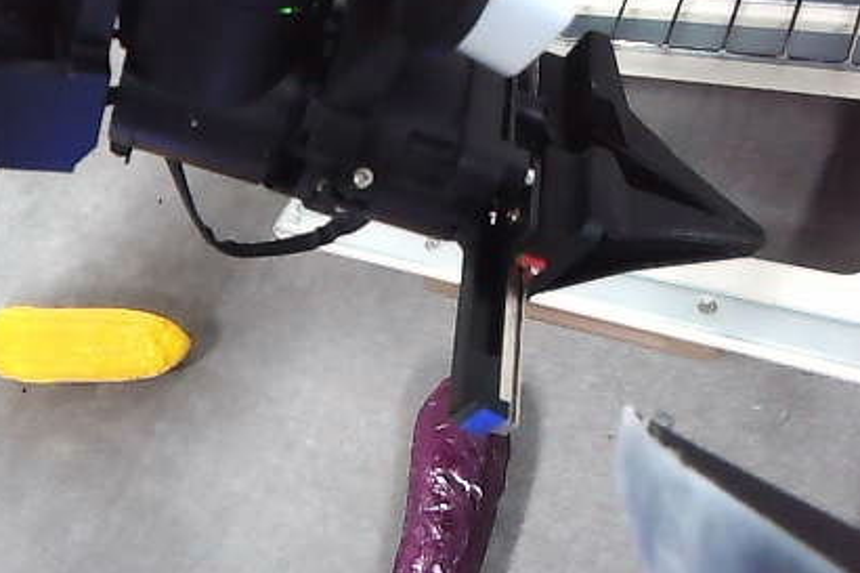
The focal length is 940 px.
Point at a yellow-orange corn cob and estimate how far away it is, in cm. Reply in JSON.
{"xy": [84, 345], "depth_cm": 51.0}
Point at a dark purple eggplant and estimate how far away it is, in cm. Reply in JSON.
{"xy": [447, 557], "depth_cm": 38.8}
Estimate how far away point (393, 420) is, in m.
0.463
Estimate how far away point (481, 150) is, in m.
0.245
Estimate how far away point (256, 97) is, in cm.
23.6
